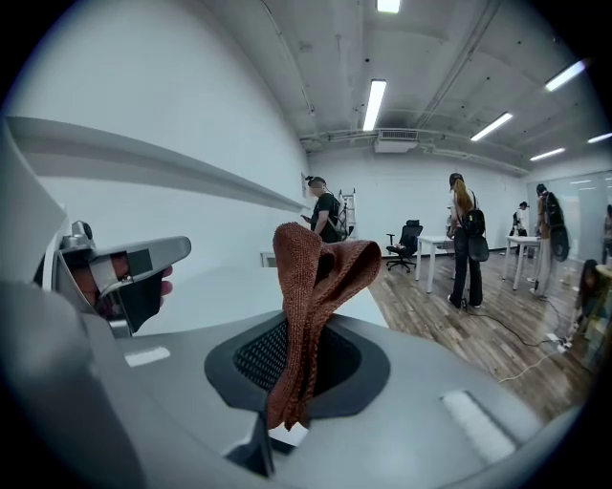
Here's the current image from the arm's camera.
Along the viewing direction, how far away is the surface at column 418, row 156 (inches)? Looks like 113.0 inches.
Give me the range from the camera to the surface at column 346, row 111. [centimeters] It's roughly 218.0 centimeters from the lens.
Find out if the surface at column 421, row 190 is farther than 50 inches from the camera yep
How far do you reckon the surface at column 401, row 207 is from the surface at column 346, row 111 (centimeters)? It comes to 252.3 centimeters.
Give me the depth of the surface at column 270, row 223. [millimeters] Close to 1869 millimeters.
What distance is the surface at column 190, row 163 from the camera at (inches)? 27.4 inches.
